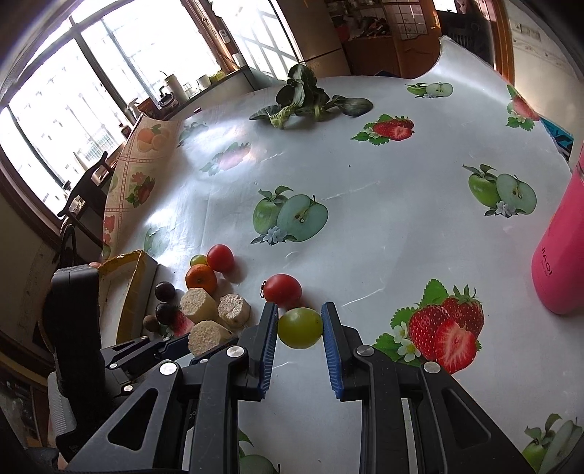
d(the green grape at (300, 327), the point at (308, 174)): 20.6 cm.
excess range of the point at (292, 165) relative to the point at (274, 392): 13.4 cm.
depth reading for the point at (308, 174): 27.1 cm.
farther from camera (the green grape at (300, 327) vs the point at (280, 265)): The point at (280, 265).
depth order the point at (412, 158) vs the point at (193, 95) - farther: The point at (193, 95).
